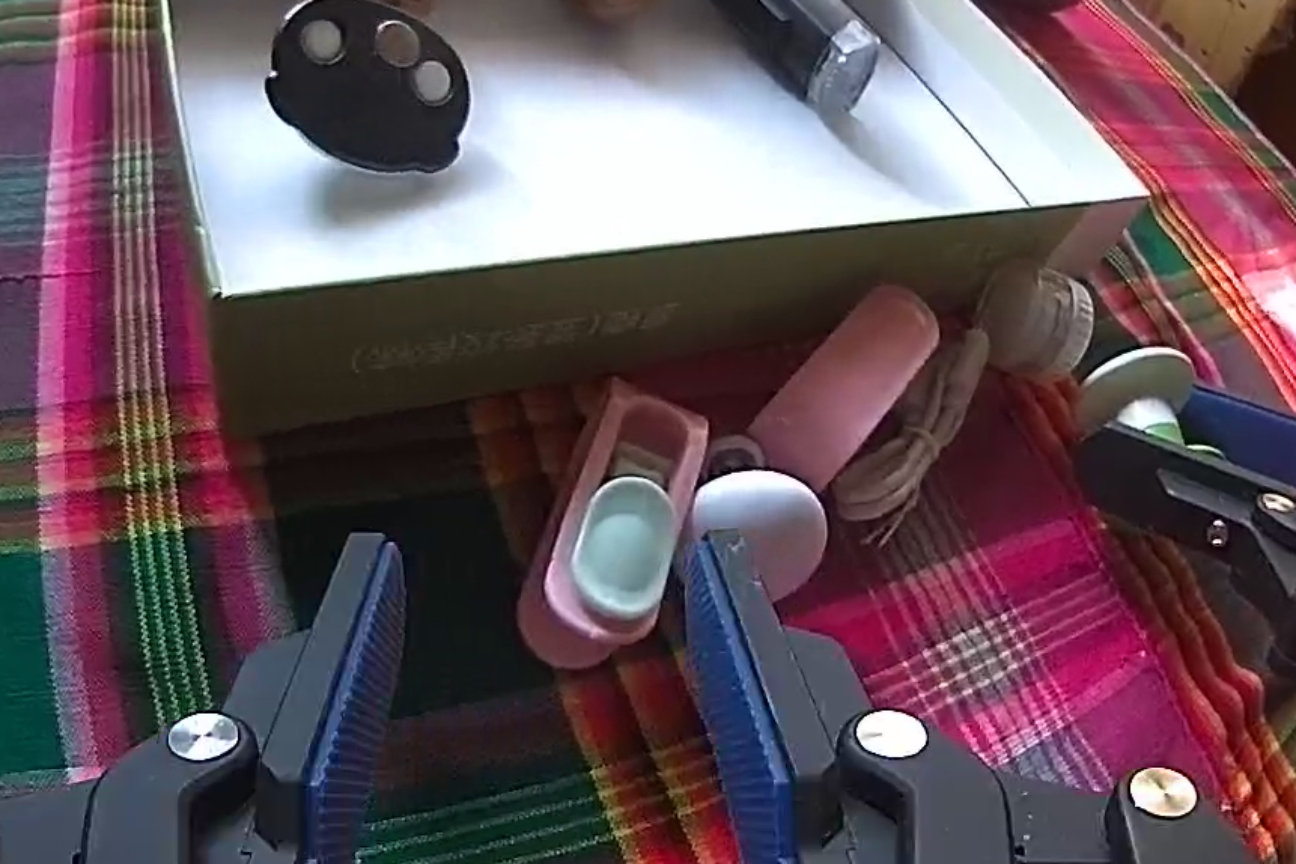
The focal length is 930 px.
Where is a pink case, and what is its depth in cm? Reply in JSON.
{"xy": [816, 423], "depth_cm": 15.7}
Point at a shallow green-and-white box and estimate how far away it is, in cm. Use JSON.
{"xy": [640, 199], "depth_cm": 21.3}
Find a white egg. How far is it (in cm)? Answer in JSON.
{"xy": [774, 511], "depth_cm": 14.0}
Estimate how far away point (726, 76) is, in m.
0.26
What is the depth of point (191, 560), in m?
0.14
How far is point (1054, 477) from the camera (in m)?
0.19
